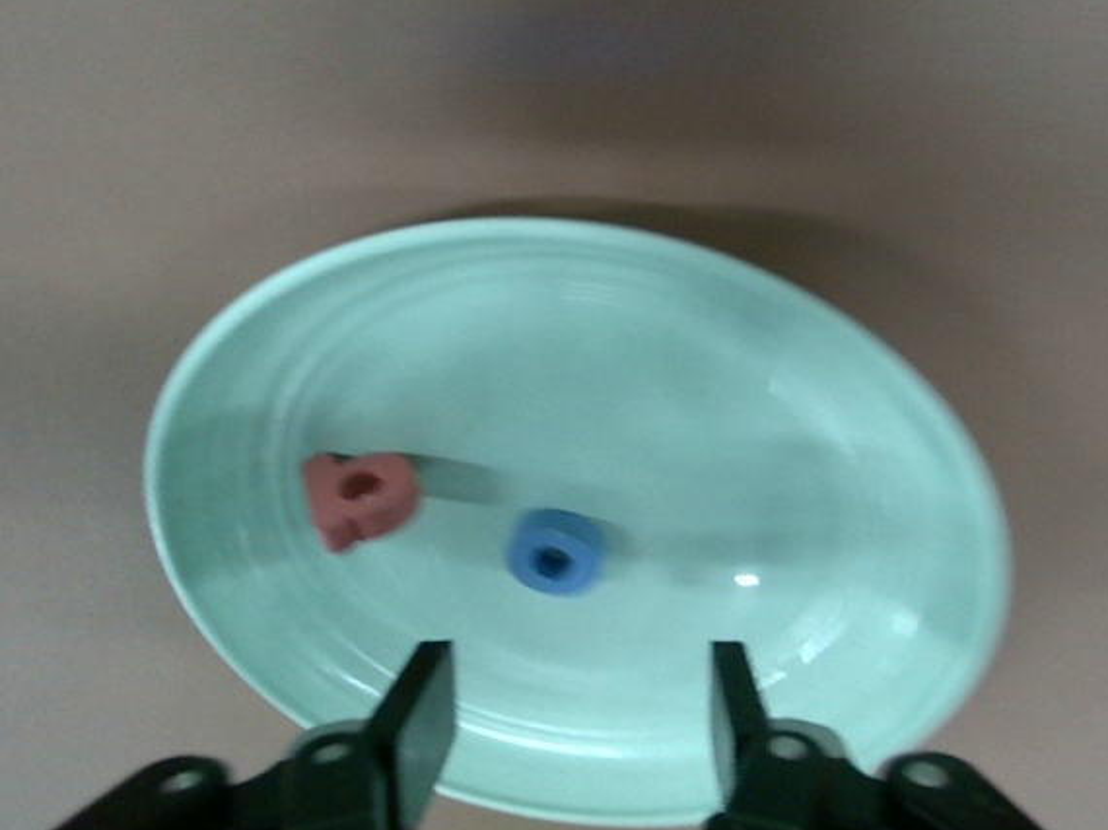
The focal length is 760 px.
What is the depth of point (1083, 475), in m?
0.177
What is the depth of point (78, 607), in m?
0.240
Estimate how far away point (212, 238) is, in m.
0.163
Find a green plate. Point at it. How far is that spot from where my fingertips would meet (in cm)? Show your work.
Where the fingertips would meet: at (580, 678), depth ≈ 16.4 cm
Green plate: at (817, 424), depth ≈ 16.9 cm
Ahead = object depth - fingertip depth = 16.9 - 16.4 = 0.5 cm
Right of the fingertips ≈ 5.3 cm
Down from the fingertips ≈ -5.5 cm
Distance = √(ahead² + right² + down²) = √(0.5² + 5.3² + (-5.5)²) = 7.7 cm
